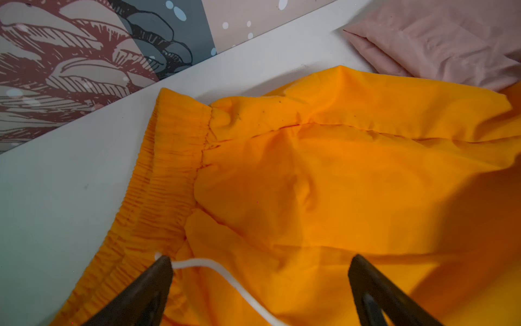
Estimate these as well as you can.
Distance from the claw tips to the white drawstring is estimated at 78 millimeters.
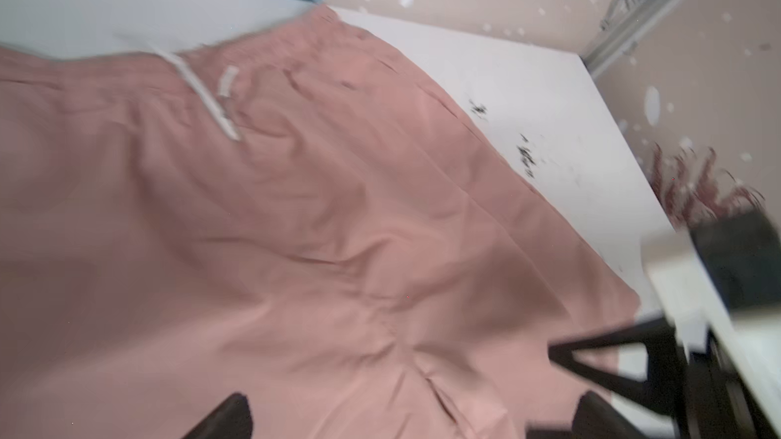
Distance from the claw tips to the white drawstring at <213, 107> is estimated at 302 millimeters.
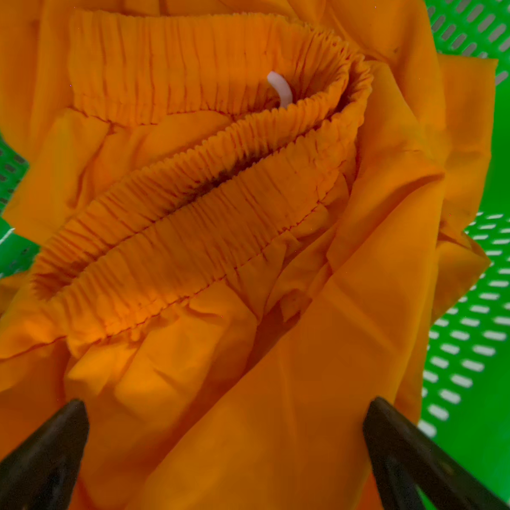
Distance from the claw tips to the orange waistband at <196, 211> is estimated at 84 millimeters.
